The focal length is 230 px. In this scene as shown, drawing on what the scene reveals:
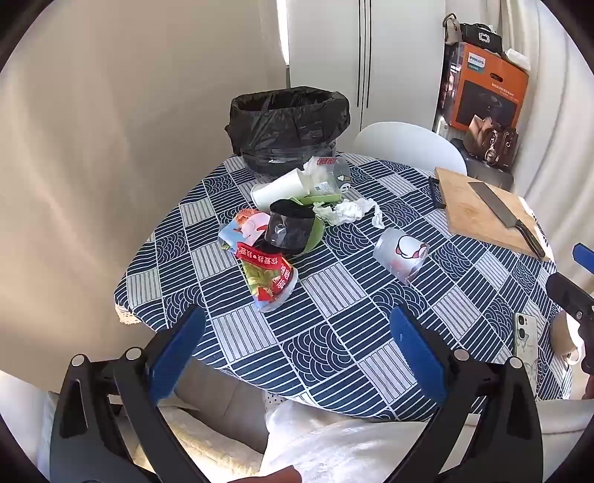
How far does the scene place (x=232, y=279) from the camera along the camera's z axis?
35.3 cm

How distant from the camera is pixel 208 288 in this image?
34.4 centimetres

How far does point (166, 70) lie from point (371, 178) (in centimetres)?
69.1

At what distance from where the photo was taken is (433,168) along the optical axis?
24.09 inches

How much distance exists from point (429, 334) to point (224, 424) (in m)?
1.038

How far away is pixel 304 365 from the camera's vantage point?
26.0 cm

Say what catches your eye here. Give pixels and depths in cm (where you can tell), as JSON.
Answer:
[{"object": "white paper cup", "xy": [277, 189], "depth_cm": 38.7}, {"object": "clear bag", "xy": [330, 175]}, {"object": "phone", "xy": [525, 339]}, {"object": "black bag", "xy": [289, 126], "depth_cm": 37.6}, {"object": "red-green wrapper cup", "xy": [268, 278], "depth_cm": 33.2}, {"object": "green bowl", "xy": [293, 230], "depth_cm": 32.6}]

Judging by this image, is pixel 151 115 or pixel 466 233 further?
pixel 151 115

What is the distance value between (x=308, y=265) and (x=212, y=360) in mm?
206

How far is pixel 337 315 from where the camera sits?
0.305 meters

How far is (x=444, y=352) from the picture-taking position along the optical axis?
6.6 cm

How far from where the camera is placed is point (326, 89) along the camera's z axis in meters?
1.263

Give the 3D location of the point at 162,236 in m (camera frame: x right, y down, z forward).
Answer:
(-0.285, -0.010, 0.427)

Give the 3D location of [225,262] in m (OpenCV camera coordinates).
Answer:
(-0.121, 0.035, 0.377)

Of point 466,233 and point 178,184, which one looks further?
point 178,184

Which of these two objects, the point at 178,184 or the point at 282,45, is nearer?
the point at 178,184

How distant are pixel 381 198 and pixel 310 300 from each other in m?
0.282

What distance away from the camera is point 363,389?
23.2 cm
